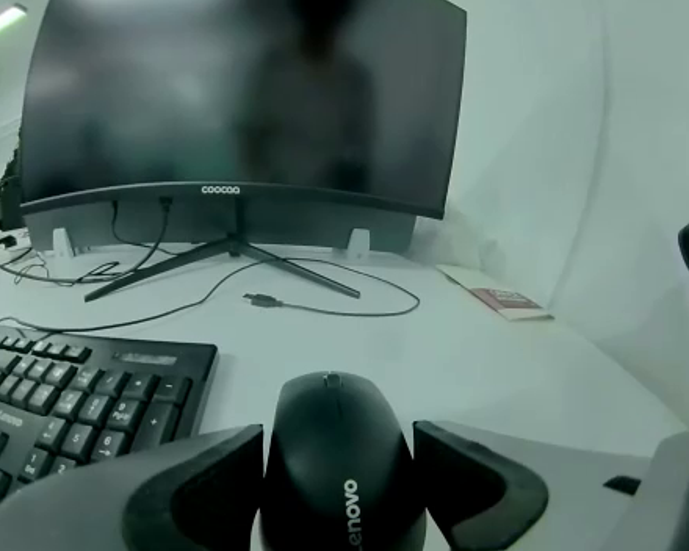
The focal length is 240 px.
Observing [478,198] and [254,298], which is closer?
[254,298]

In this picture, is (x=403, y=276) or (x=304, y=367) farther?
(x=403, y=276)

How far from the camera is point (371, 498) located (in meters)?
0.069

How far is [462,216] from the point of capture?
0.507m

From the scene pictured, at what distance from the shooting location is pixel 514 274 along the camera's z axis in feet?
1.492

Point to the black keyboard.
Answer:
[39,398]

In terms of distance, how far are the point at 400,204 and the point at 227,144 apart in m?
0.226

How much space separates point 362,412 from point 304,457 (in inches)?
1.34

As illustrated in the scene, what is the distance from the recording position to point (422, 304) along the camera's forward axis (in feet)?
0.991

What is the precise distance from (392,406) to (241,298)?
189 millimetres

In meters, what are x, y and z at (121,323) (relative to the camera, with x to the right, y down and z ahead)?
(-0.209, 0.037, 0.168)

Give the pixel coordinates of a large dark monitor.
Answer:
(240, 86)

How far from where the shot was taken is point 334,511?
6.4cm

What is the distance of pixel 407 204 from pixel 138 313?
1.139ft

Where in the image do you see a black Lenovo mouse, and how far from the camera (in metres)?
(345, 486), 0.072 metres

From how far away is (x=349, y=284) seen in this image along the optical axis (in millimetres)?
323

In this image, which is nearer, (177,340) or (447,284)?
(177,340)

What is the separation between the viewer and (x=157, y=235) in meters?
0.349

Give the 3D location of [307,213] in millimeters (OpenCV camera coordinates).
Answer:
(-61, -106, 397)

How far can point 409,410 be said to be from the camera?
14.4cm
